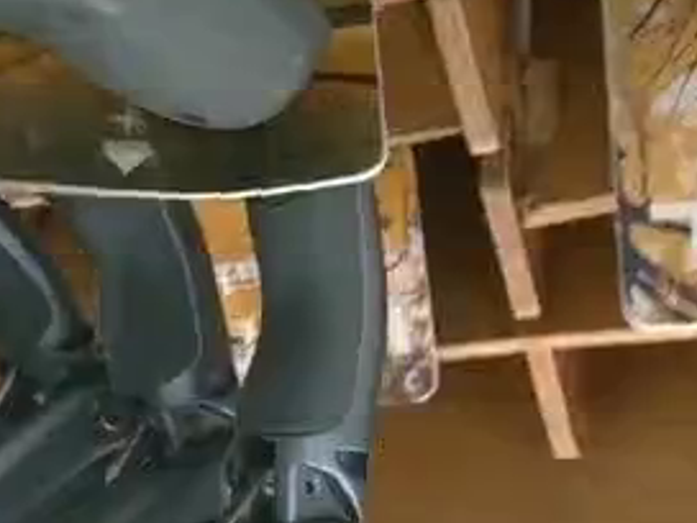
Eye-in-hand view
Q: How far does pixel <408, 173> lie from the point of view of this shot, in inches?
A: about 6.8 in
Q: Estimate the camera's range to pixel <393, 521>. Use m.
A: about 0.186 m
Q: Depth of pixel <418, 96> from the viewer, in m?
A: about 0.156 m
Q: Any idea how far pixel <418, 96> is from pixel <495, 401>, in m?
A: about 0.062 m
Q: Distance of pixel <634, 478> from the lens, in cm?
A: about 17.7 cm
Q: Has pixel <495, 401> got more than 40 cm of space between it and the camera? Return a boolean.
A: false
